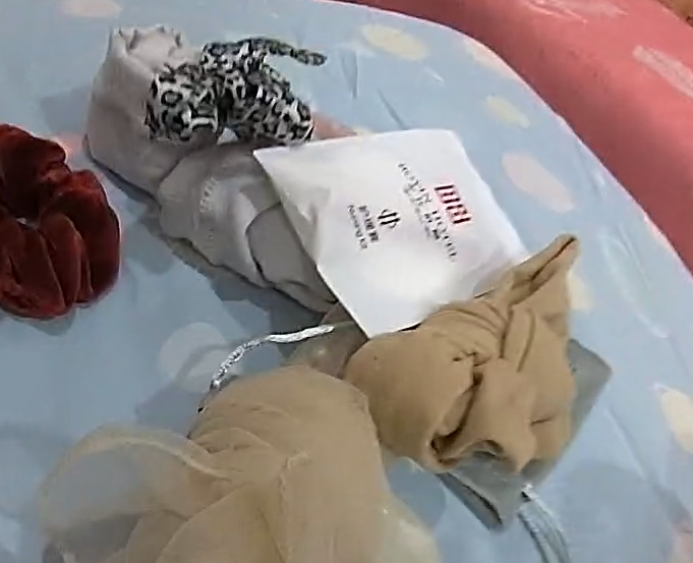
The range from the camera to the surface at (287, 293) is 20.7 cm.
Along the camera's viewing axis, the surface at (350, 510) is 12.7 cm out.
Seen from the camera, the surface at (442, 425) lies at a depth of 15.0 cm.
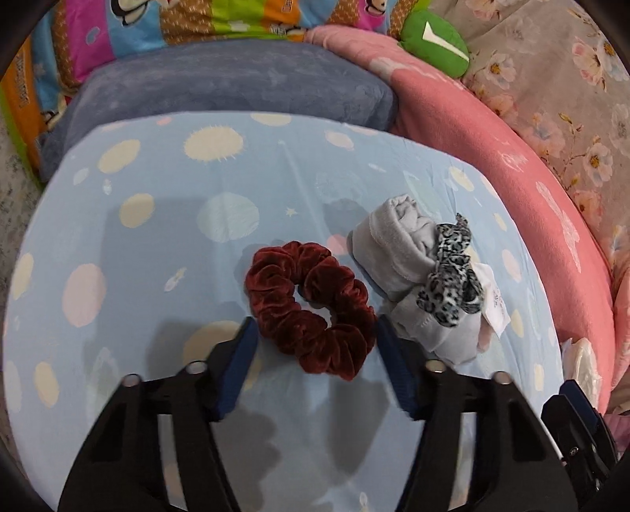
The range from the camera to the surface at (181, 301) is 13.1 cm.
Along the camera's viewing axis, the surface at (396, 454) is 11.4 cm out.
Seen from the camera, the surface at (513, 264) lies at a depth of 24.6 cm.
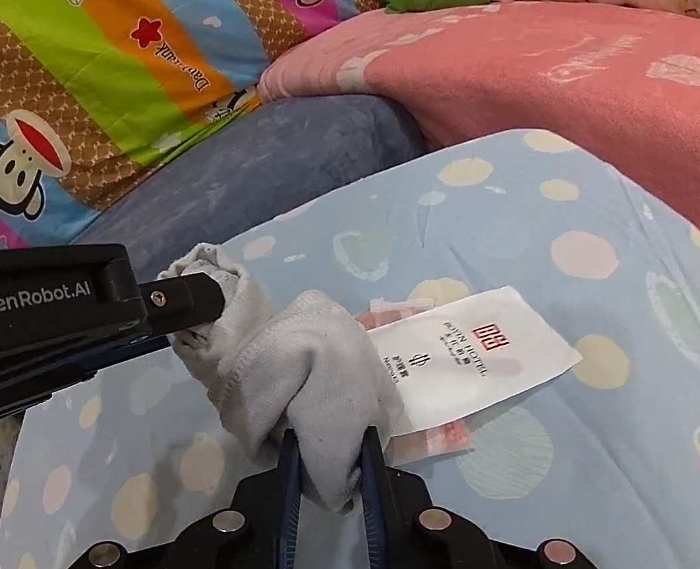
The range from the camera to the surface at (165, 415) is 26.3 cm.
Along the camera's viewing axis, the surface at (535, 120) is 40.9 cm out.
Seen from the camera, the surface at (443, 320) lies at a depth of 20.7 cm.
